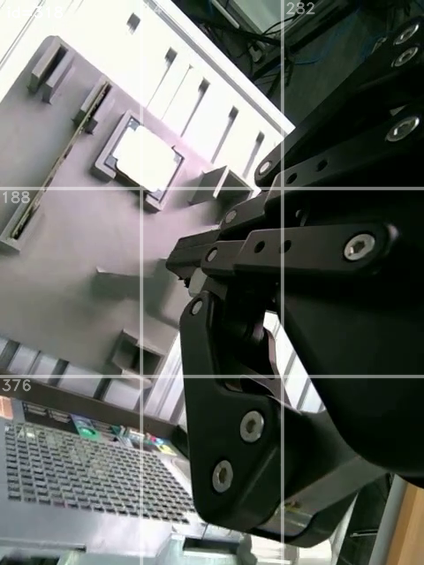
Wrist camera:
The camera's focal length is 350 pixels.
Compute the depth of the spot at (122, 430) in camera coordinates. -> 28.0 cm.
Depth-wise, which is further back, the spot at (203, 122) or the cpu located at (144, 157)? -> The spot at (203, 122).
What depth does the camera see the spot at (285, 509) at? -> 7.2 cm.
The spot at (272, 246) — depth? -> 8.8 cm.
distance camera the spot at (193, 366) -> 10.0 cm.
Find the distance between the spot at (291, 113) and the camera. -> 152.6 cm.
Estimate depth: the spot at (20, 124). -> 25.3 cm.
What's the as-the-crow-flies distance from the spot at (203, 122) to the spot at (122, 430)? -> 28.9 cm.
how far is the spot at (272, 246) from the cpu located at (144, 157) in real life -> 23.2 cm.
